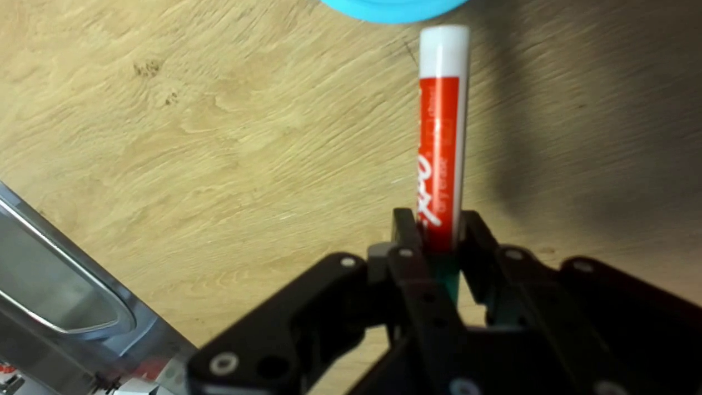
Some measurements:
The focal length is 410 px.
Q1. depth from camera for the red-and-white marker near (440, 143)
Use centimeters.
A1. Its depth is about 14.2 centimeters.

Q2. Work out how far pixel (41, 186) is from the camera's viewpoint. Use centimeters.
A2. Looks like 45.7 centimeters.

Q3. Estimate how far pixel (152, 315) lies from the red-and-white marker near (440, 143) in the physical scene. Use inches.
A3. My estimate is 23.7 inches.

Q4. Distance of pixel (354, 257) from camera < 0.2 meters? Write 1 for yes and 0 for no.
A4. 1

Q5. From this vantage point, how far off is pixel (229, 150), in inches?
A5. Roughly 13.0 inches from the viewpoint.

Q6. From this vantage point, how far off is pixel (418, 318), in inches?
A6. Its depth is about 3.5 inches.

